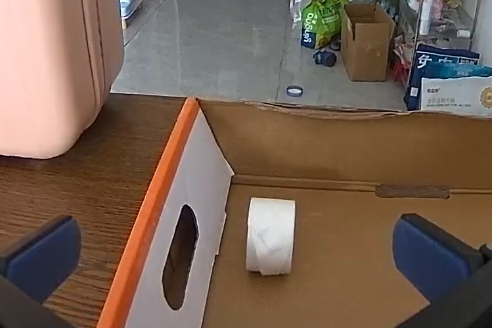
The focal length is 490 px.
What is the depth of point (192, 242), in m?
0.266
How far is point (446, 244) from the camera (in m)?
0.108
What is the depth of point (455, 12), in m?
1.776
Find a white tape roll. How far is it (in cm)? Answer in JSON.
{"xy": [271, 218], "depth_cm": 27.0}
